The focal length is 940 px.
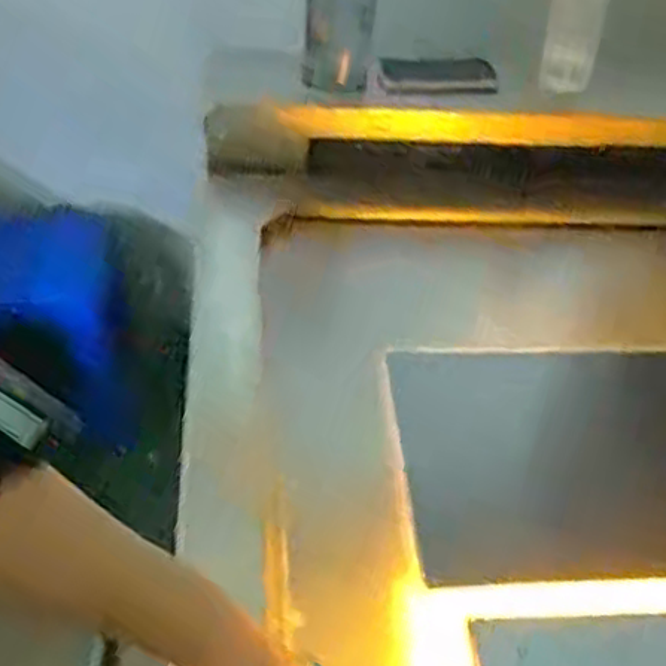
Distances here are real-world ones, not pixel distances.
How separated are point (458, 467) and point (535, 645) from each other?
83.3 cm

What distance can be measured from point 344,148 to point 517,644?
0.638 metres

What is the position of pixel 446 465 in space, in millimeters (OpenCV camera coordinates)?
(192, 224, 1589)

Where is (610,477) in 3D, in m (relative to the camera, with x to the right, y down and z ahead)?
(0.423, 0.220, 1.425)

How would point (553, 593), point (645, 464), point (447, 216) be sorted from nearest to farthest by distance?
point (553, 593), point (447, 216), point (645, 464)

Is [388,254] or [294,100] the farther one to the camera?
[388,254]

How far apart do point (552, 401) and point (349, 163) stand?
0.546 metres

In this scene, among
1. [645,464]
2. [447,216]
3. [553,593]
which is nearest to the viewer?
[553,593]

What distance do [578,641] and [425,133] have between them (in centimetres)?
63.2

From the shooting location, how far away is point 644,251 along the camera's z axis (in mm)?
1169

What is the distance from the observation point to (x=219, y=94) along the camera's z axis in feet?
4.026

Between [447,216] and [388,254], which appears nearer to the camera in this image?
[447,216]

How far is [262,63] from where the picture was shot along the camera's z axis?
3.838 ft

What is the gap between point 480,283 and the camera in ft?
4.458

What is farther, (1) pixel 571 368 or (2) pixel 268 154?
(1) pixel 571 368

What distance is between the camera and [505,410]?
1508 mm

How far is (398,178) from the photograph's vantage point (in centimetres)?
116.0

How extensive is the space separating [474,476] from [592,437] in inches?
9.13

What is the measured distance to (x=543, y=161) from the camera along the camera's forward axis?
117.0cm

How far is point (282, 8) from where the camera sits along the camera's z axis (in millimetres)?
1185

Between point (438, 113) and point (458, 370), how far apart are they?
554 millimetres

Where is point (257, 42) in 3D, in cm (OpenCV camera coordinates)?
(-9.8, -37.7, 120.9)

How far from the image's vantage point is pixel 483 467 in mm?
1560
